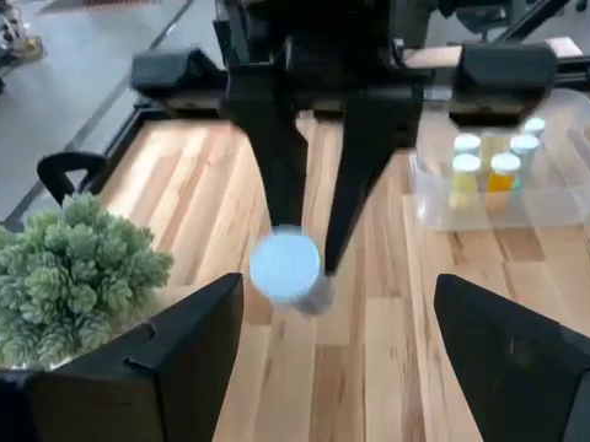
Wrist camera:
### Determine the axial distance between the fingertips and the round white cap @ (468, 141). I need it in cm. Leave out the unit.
32.5

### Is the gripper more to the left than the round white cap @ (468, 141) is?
Yes

